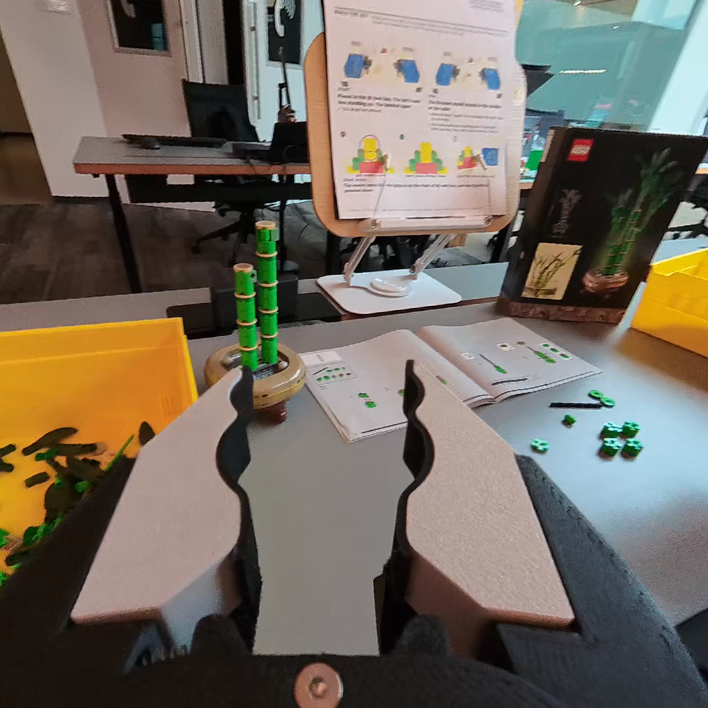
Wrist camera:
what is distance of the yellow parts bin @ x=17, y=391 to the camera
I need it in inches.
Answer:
13.5
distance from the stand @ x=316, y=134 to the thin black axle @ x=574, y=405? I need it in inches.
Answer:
18.2
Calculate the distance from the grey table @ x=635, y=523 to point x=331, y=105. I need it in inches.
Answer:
22.3
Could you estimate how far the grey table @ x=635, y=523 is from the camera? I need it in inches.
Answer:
13.8
